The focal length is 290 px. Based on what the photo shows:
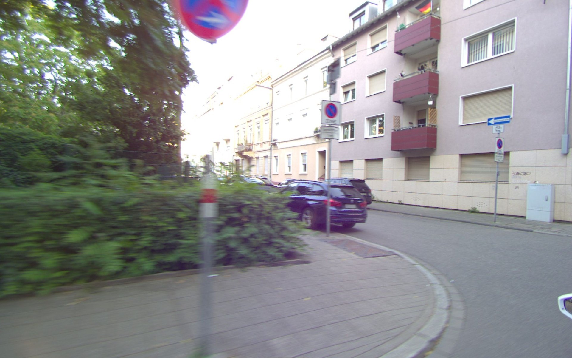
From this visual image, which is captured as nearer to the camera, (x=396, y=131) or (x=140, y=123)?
(x=140, y=123)

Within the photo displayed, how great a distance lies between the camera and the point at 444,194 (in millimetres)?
15291

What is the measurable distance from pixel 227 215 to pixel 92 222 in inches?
68.1

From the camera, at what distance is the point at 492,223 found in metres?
11.0

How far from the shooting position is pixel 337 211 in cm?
828

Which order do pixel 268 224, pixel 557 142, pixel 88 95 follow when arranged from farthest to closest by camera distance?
pixel 88 95, pixel 557 142, pixel 268 224

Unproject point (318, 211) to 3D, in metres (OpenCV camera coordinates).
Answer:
(0.85, 0.83, 8.30)

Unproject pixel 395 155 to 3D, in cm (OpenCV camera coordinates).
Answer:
(656, -150, 1795)

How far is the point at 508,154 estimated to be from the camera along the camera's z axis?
12826mm

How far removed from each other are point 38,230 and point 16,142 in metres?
15.8

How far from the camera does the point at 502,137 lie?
13.0 m

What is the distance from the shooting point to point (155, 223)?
3934 millimetres

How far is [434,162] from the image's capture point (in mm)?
15812

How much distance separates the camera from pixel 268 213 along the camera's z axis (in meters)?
4.99

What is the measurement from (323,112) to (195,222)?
14.8 feet

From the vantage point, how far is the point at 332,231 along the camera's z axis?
8139mm

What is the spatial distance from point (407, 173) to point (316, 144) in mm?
9439

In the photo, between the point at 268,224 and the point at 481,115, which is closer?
the point at 268,224

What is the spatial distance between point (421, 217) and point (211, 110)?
11756 mm

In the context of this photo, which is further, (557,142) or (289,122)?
(289,122)

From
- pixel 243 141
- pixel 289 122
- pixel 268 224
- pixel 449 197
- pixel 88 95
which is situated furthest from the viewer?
pixel 243 141

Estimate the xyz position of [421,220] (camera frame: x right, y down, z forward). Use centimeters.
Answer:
(519, 144, 1137)

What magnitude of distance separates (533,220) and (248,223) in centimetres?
1188
